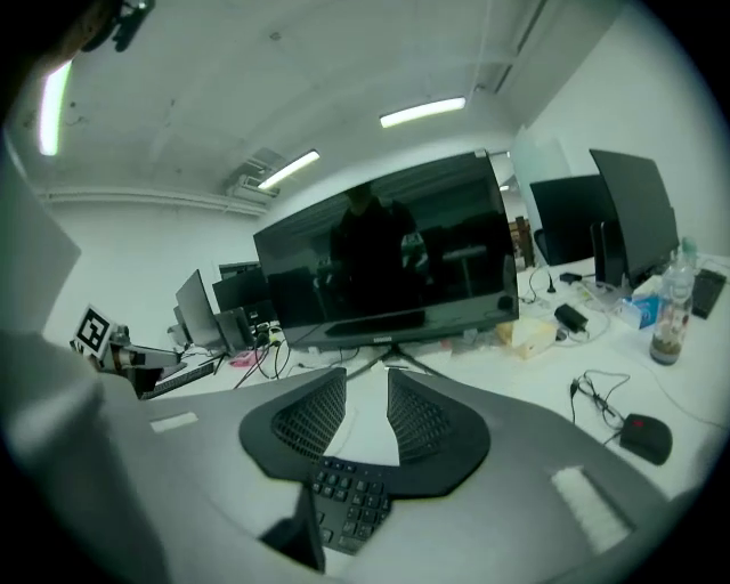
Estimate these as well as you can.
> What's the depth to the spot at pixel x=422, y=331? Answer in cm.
Approximately 36.9cm
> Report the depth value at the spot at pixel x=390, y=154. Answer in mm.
Approximately 2432mm
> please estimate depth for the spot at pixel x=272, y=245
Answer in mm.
Approximately 435mm
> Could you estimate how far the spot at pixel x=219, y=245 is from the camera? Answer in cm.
Approximately 259.5cm
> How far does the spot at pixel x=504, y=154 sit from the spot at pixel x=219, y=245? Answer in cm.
Approximately 522.6cm
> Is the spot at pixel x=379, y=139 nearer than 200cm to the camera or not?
No
